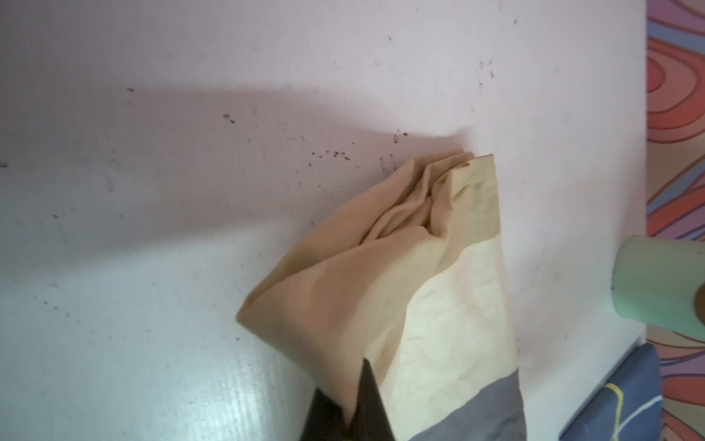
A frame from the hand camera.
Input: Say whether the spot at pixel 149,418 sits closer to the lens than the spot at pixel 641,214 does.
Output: Yes
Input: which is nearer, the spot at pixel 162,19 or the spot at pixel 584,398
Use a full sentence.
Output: Of the spot at pixel 584,398 and the spot at pixel 162,19, the one nearer the lens is the spot at pixel 162,19.
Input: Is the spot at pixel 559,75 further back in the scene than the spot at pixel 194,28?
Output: Yes
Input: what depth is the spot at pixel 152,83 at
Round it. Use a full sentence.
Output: In this image, the depth of the spot at pixel 152,83 is roughly 12 cm.
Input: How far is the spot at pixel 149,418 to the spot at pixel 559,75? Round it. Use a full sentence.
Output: The actual distance between the spot at pixel 149,418 and the spot at pixel 559,75 is close to 41 cm.
